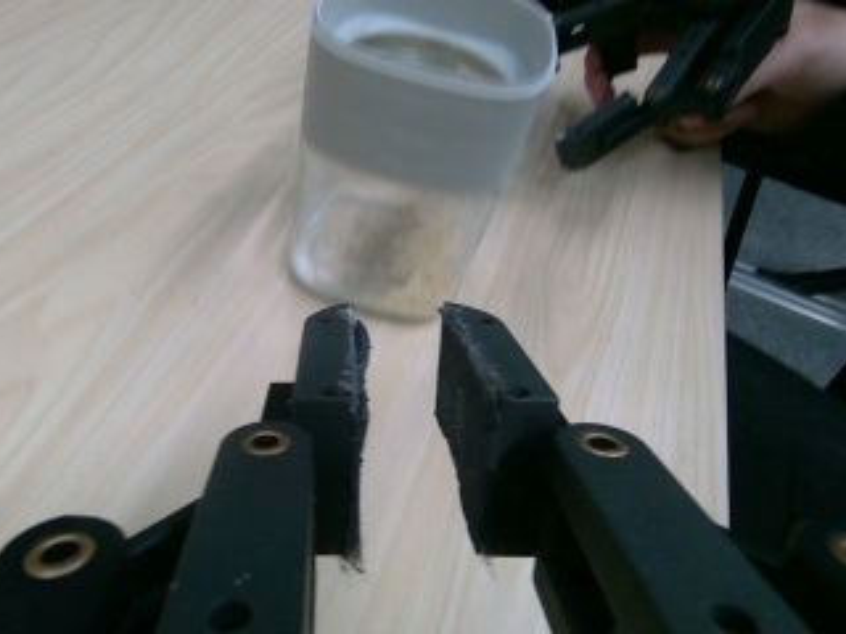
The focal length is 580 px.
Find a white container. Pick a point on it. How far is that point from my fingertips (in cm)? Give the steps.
Where the fingertips would meet: at (398, 355), depth ~ 11.4 cm
White container: at (400, 236), depth ~ 20.0 cm
Ahead = object depth - fingertip depth = 20.0 - 11.4 = 8.6 cm
Right of the fingertips ~ 0.8 cm
Down from the fingertips ~ -3.6 cm
Distance = sqrt(ahead**2 + right**2 + down**2) = sqrt(8.6**2 + 0.8**2 + (-3.6)**2) = 9.4 cm
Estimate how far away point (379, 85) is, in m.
0.158
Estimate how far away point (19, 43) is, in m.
0.319
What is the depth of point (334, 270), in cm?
22.2
